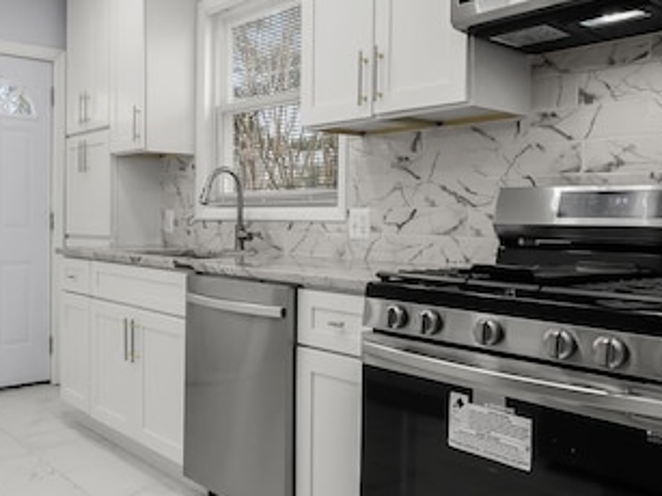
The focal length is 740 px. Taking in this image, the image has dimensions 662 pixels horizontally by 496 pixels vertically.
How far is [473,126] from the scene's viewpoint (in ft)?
8.67

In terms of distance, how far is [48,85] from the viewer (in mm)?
4584

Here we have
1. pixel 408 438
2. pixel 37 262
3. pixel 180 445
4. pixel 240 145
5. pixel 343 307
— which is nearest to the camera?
pixel 408 438

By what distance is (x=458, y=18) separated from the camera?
6.99ft

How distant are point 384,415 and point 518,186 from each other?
0.95 metres

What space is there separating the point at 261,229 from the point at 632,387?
93.4 inches

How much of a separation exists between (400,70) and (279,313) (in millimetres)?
879

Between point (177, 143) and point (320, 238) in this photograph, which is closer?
point (320, 238)

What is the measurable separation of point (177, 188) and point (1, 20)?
5.13ft

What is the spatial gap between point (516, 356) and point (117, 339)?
221 centimetres

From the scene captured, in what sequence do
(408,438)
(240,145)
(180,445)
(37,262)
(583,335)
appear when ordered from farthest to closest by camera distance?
(37,262) > (240,145) > (180,445) > (408,438) > (583,335)

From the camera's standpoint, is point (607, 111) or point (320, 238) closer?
point (607, 111)

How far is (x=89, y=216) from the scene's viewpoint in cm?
430

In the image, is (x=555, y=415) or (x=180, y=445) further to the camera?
(x=180, y=445)

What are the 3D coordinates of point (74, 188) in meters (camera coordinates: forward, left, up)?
(4.48, 1.59, 0.37)

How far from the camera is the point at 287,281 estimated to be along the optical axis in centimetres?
236

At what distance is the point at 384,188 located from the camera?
2969 mm

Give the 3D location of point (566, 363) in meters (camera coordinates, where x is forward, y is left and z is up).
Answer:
(1.51, -0.46, -0.23)

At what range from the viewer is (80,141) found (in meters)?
4.40

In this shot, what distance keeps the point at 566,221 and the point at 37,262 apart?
350 centimetres

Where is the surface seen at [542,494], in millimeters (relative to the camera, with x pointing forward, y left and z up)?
(1571, -429, -504)

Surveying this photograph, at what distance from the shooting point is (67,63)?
454cm

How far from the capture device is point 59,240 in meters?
4.64
